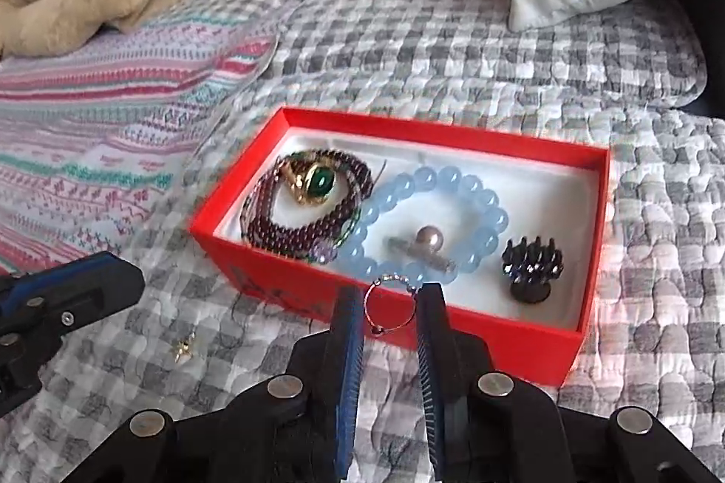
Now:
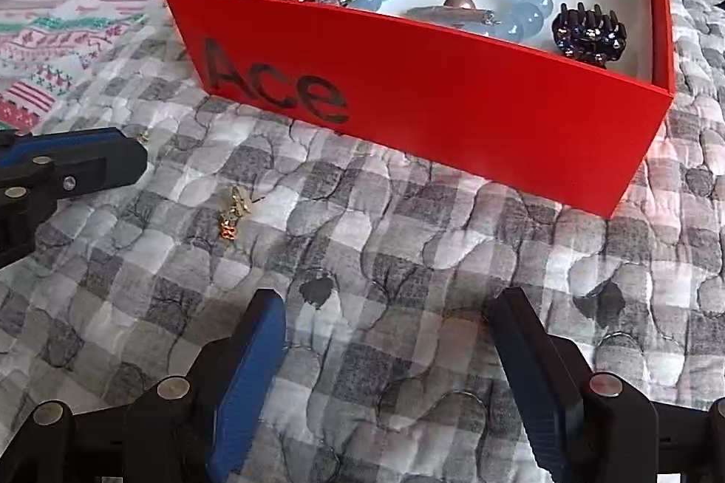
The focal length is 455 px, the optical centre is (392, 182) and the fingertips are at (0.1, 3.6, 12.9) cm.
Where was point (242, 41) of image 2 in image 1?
[261, 275]
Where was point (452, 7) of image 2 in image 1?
[423, 243]
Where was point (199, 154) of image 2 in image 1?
[241, 354]
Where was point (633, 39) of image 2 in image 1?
[573, 250]
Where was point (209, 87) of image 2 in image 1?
[239, 288]
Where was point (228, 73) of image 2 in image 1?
[253, 285]
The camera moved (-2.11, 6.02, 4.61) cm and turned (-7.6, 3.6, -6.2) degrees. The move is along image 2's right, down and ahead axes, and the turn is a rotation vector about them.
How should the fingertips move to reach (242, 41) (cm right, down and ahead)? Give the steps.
Match in image 1: (261, 275)
Lens distortion: too large to triangulate
Depth ≈ 15.5 cm
Right of the camera ≈ -5.5 cm
Down from the camera ≈ -5.2 cm
From the fingertips = (right, down, depth) − fingertips = (-5.5, -5.2, 15.5) − (0.1, 3.6, 12.9) = (-5.6, -8.8, 2.6) cm
Is that point where the fingertips would close? no
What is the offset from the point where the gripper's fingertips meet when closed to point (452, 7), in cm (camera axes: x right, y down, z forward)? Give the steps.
Match in image 1: (423, 243)
Lens distortion: small
With the camera's turn undone = (423, 243) rotated by (7.6, -3.6, 6.2) degrees = (391, 184)
Parallax in y = 184 − 7 = 177 px
Pixels from centre = 184 − 182 = 2 px
Depth = (focal length × move down − pixels from centre × move ahead) / parallax = (455 × 6.02 − 2 × 4.61) / 177 = (2739.1 − 9.22) / 177 = 2729.88 / 177 = 15.4 cm
Right of the camera ≈ 2.2 cm
Down from the camera ≈ -6.3 cm
From the fingertips = (right, down, depth) − fingertips = (2.2, -6.3, 15.4) − (0.1, 3.6, 12.9) = (2.1, -9.9, 2.5) cm
Is that point where the fingertips would close? no
